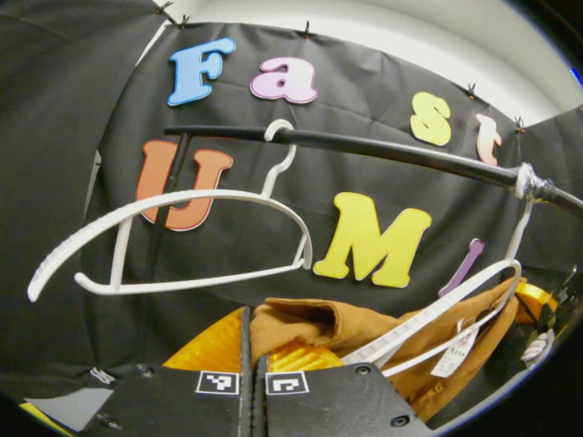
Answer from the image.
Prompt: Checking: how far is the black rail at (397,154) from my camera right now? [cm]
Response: approx. 17.0 centimetres

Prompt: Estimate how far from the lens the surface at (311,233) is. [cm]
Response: approx. 66.7 centimetres

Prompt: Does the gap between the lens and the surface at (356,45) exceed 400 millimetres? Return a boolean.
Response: true

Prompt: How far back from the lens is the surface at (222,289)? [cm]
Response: approx. 63.6 centimetres

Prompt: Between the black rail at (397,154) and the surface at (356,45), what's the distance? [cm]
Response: approx. 82.9 centimetres

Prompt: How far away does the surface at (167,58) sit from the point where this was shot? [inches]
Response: approx. 23.5 inches

